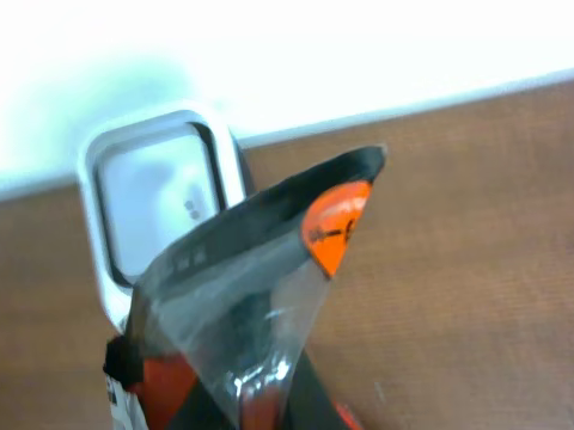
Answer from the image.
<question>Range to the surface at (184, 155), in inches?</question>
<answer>8 inches</answer>
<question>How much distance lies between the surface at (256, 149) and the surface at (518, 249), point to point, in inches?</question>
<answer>7 inches</answer>
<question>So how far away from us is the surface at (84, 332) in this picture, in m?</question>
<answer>0.26 metres</answer>
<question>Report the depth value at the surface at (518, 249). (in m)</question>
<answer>0.24 metres</answer>
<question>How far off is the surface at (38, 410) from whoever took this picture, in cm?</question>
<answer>25 centimetres</answer>
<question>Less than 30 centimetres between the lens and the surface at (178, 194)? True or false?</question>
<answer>True</answer>
